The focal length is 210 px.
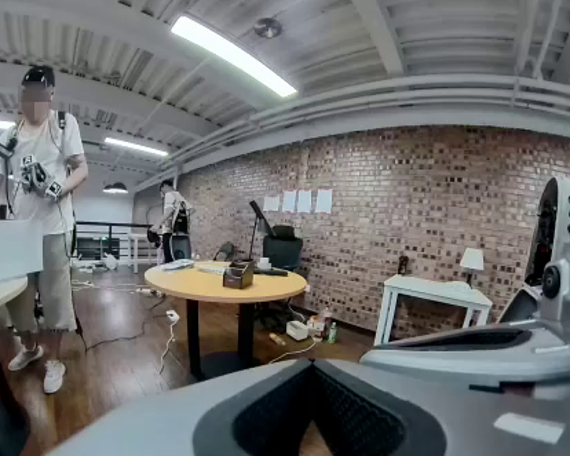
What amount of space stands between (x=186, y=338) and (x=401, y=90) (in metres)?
3.297

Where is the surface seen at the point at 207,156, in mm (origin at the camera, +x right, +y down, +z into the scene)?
(-1734, -1613, 4535)

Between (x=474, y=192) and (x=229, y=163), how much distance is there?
3851 millimetres

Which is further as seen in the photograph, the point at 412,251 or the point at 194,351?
the point at 412,251

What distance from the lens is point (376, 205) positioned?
216.6 centimetres

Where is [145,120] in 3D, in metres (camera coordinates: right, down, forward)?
(-2.221, -1.750, 2.916)

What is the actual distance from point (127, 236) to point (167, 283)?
437.7cm

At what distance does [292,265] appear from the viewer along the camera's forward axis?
2.410m

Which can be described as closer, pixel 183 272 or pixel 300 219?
pixel 183 272

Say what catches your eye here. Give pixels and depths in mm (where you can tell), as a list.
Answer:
- standing person (40, 228)
- brick wall (420, 215): 1855 mm

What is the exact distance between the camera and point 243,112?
3.376 meters

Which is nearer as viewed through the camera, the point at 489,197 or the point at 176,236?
the point at 489,197

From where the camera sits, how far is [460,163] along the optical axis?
164.4 centimetres

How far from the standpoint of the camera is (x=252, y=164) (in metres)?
3.535

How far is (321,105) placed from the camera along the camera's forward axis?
2.318m

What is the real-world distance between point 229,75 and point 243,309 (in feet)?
8.159

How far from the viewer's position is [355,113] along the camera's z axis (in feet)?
7.992

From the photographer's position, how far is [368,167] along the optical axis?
2270 mm
